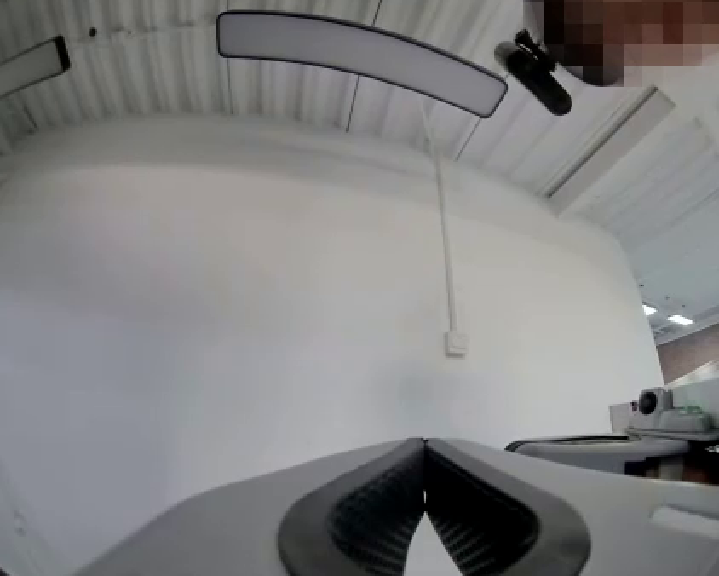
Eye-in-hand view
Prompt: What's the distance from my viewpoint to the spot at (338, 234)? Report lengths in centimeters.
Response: 126.0 cm

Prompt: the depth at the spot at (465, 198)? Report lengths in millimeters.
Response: 1576 mm

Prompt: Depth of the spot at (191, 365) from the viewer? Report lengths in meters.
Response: 0.894 m

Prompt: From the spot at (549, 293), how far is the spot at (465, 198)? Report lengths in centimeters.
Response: 83.6 cm

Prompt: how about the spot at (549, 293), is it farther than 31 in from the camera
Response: Yes

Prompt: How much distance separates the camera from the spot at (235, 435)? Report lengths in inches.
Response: 31.5 in

